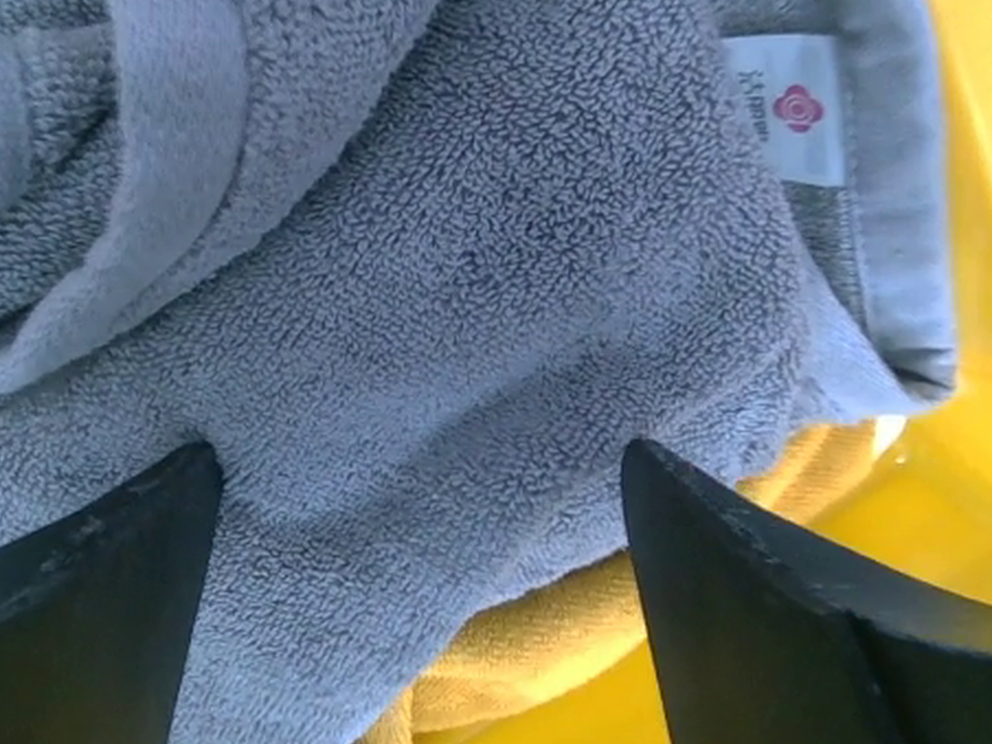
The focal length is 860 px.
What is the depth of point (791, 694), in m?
0.08
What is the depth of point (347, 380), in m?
0.14
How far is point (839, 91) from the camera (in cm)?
14.7
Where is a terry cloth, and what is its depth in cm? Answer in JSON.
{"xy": [446, 209], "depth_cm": 13.0}
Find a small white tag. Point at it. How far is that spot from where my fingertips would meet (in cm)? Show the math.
Where the fingertips would meet: at (411, 455), depth ≈ 14.9 cm
Small white tag: at (786, 73), depth ≈ 15.0 cm
Forward = object depth - fingertip depth = 15.0 - 14.9 = 0.1 cm
Right of the fingertips ≈ 6.6 cm
Down from the fingertips ≈ -6.7 cm
Total distance = sqrt(forward^2 + right^2 + down^2) = sqrt(0.1^2 + 6.6^2 + (-6.7)^2) = 9.4 cm
